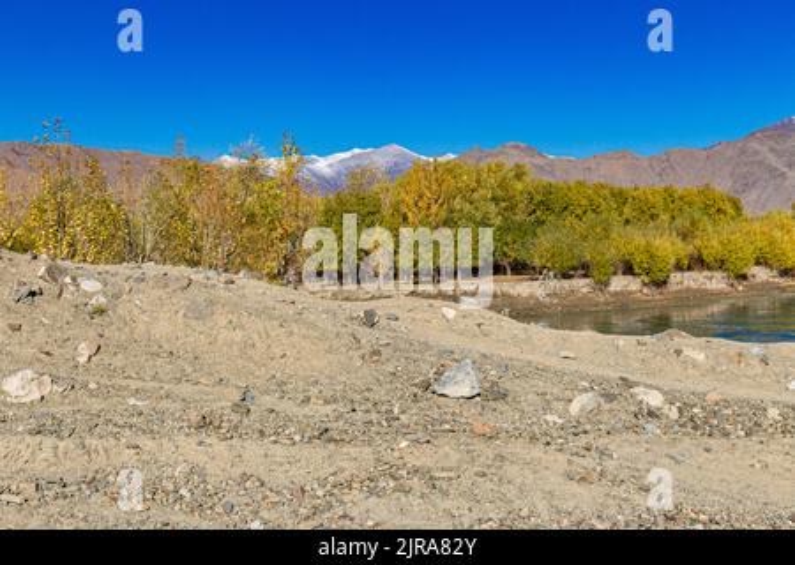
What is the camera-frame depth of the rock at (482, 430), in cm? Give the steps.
Edge pixels: (470, 427), (496, 431)
Real size across the view ≈ 29.2 cm
Apparent size = √((496 − 470)² + (431 − 427)²) = 26 px
Focal length ≈ 760 px
Depth = focal length × real size ÷ apparent size = 760 × 29.2 ÷ 26 = 853.5 cm
